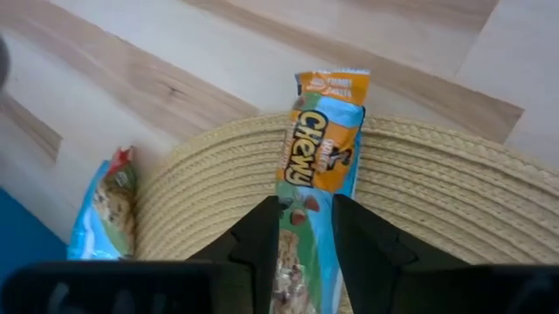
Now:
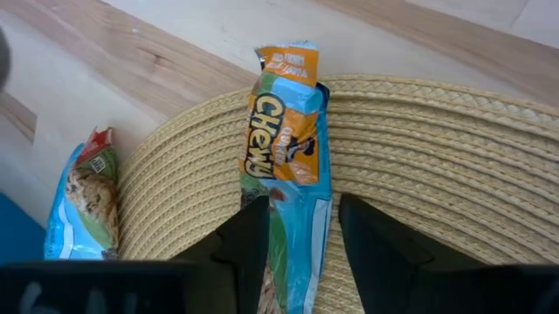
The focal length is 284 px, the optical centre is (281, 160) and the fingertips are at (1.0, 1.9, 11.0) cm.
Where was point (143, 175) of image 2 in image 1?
[160, 189]
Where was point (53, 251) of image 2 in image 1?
[75, 255]
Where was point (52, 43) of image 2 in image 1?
[80, 74]
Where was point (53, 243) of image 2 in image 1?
[76, 248]
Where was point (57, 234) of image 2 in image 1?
[80, 240]
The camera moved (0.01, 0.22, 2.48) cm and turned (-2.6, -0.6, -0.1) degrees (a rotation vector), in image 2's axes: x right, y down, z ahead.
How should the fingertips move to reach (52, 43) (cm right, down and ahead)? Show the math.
Same point in image 1: (80, 74)
Lens distortion: small
Without the rotation = (80, 74) rotated by (2.6, 0.6, 0.1) degrees = (82, 60)
Disparity in x = 82 - 52 = 30 px
Pixels from centre = 82 - 281 = -199 px
Depth = (focal length * move right - pixels from centre * move ahead) / disparity = (284 * 0.01 - (-199) * 2.48) / 30 = (2.84 - (-493.52)) / 30 = 496.36 / 30 = 16.5 cm
Right of the camera ≈ -13.5 cm
Down from the camera ≈ -6.9 cm
From the fingertips = (right, down, depth) - fingertips = (-13.5, -6.9, 16.5) - (1.0, 1.9, 11.0) = (-14.5, -8.8, 5.5) cm
Is that point where the fingertips would close? no
